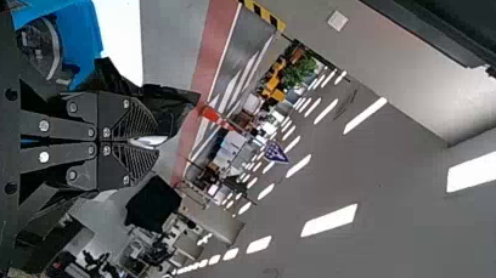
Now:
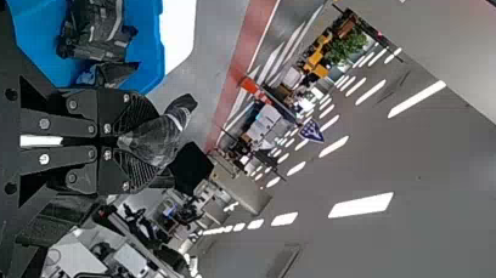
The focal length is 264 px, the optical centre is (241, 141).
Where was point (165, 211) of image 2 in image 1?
[133, 254]
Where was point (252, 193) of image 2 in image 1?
[224, 222]
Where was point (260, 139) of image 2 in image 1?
[227, 165]
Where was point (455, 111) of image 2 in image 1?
[399, 122]
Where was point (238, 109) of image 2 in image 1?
[202, 139]
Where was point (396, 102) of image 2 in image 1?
[349, 118]
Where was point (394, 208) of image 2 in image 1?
[361, 218]
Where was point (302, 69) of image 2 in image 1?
[260, 95]
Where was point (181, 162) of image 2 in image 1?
[148, 197]
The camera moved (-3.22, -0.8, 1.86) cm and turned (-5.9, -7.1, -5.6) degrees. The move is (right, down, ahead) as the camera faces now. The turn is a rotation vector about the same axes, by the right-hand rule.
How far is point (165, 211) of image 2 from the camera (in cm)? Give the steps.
Same point in image 1: (133, 254)
Lens distortion: small
Corrected for the turn = (133, 254) rotated by (5.9, 7.1, 5.6) degrees = (164, 211)
Shift in x = 164 - 165 = -1 px, too small to triangulate
Depth by eye ~ 672.3 cm
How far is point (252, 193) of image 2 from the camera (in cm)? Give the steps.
Same point in image 1: (224, 222)
Lens distortion: small
Corrected for the turn = (224, 222) rotated by (5.9, 7.1, 5.6) degrees = (250, 193)
Shift in x = 250 - 252 = -2 px, too small to triangulate
Depth by eye ~ 764.0 cm
